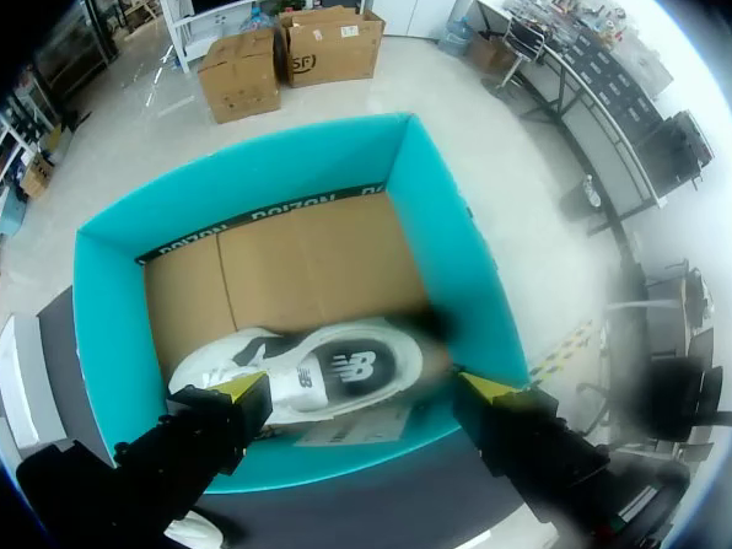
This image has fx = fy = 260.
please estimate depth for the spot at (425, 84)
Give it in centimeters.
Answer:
approx. 156.3 centimeters
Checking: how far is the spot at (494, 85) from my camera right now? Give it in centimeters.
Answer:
approx. 170.8 centimeters
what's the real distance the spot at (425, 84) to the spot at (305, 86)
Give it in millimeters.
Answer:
approx. 900 millimeters
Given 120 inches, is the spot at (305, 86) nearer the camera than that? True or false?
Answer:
true
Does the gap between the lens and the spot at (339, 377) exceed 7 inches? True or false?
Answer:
true
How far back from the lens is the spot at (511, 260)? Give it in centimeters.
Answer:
approx. 128.7 centimeters
